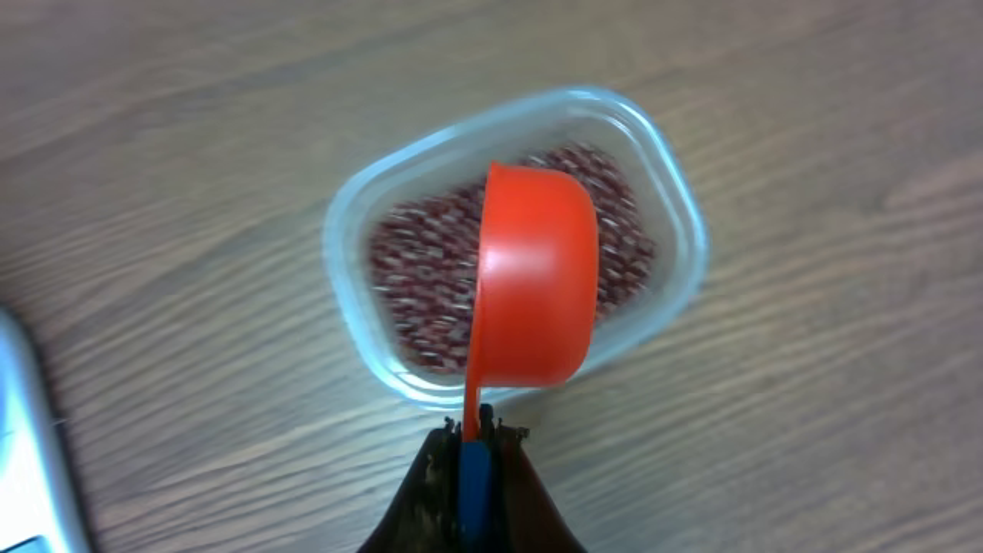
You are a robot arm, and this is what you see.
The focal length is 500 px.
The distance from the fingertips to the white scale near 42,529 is 280 mm.
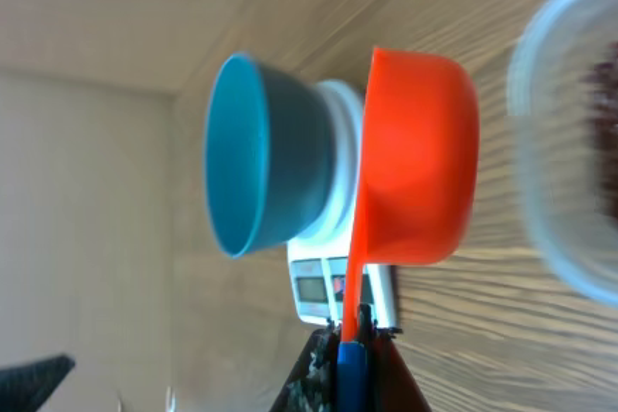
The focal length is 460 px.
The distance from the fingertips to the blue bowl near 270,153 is 232 mm.
